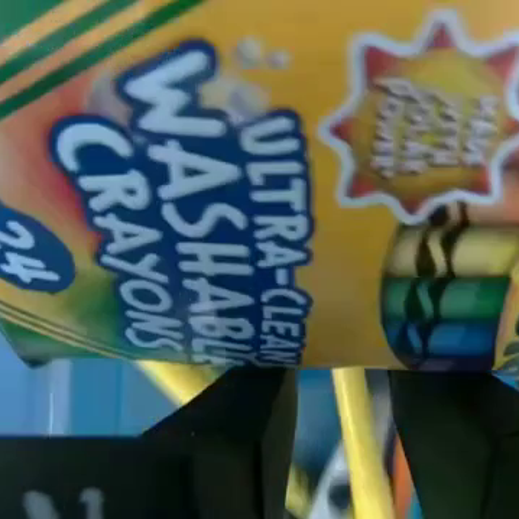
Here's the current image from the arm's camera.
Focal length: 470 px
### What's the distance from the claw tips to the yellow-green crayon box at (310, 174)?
2.5 inches

